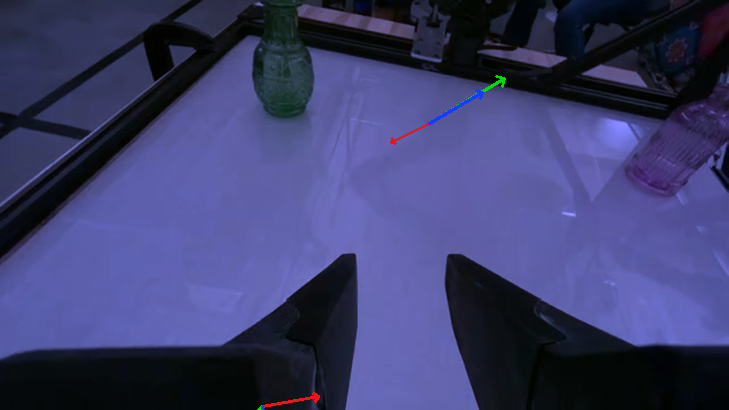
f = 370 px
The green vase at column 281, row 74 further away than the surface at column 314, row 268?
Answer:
yep
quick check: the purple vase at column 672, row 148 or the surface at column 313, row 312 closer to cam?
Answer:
That would be the surface at column 313, row 312.
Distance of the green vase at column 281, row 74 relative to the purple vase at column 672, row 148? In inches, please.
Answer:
~18.2 in
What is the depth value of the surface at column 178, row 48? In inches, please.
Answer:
21.2 in from the camera.
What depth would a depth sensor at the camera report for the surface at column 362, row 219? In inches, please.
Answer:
Maybe 14.5 in.
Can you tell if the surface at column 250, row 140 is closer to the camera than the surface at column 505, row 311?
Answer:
nope
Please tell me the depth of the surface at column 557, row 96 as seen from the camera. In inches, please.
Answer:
I'd estimate 23.5 in.
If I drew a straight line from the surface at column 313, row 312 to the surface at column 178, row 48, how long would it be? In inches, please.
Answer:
My estimate is 23.5 in.
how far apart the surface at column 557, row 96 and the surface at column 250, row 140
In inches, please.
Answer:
They're about 19.2 in apart.
